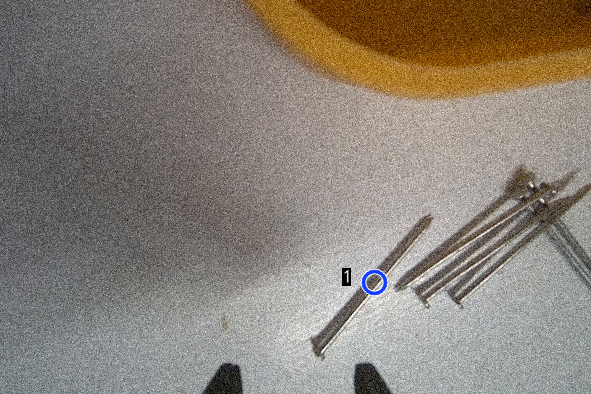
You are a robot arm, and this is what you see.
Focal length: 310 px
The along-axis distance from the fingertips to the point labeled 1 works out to 4.5 cm.
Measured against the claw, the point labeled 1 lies right.
